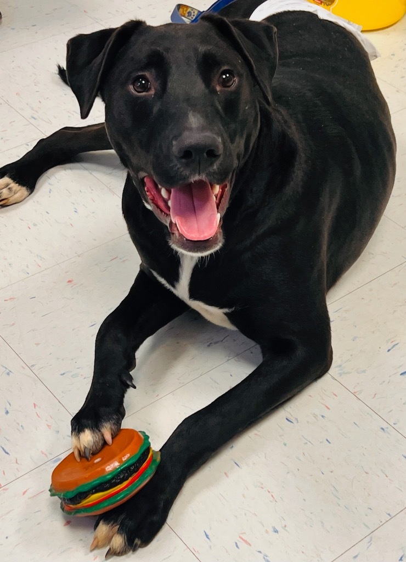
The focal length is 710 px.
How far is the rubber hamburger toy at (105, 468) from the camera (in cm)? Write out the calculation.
Edges: (51, 496), (152, 447)
Physical size: about 23.8 cm
Apparent size = sqrt((152 - 51)^2 + (496 - 447)^2) = 112 px
Distance from the camera = focal length * physical size / apparent size = 710 * 23.8 / 112 = 150.9 cm
